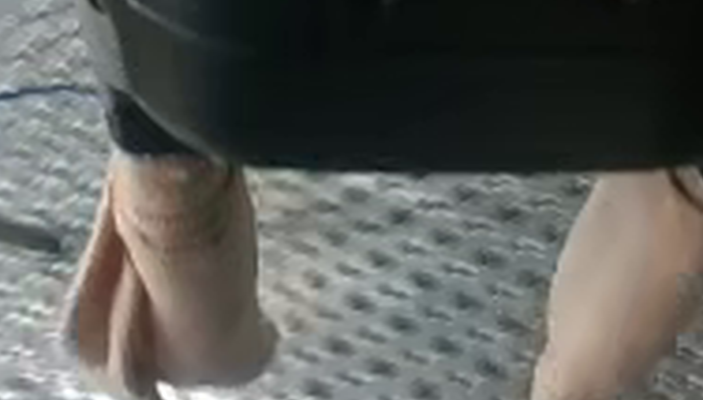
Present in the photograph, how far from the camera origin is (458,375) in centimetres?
44.8

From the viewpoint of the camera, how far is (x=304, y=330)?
0.465 m

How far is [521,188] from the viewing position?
45.6 centimetres

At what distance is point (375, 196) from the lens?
469 millimetres

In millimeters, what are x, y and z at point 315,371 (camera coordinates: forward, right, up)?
(460, -15, -70)

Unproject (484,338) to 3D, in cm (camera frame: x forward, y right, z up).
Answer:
(44.8, 5.3, -5.5)

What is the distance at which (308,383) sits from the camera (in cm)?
46.0

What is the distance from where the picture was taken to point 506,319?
0.447 meters

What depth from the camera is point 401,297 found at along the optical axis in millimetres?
459

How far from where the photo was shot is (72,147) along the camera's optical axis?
1.649 ft

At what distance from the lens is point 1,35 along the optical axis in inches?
20.48

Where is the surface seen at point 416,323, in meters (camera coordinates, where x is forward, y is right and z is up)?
(0.455, 0.026, -0.050)
